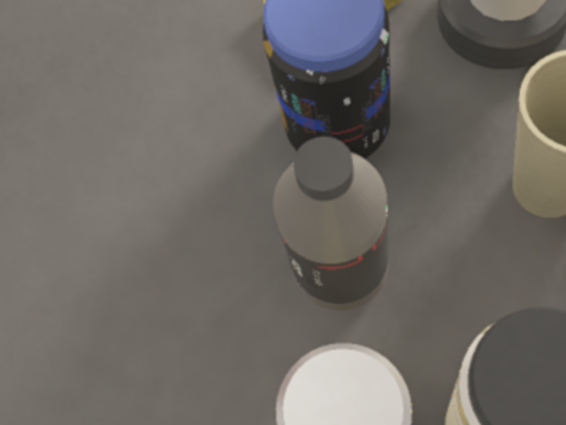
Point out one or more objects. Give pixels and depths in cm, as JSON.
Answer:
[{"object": "jar", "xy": [330, 55], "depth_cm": 47.6}]

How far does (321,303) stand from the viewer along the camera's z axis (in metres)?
0.556

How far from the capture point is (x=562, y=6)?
58.9 centimetres

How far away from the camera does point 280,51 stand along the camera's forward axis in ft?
1.602

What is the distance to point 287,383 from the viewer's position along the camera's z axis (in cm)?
42.5

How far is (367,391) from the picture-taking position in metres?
0.418

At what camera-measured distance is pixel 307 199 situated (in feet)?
1.465
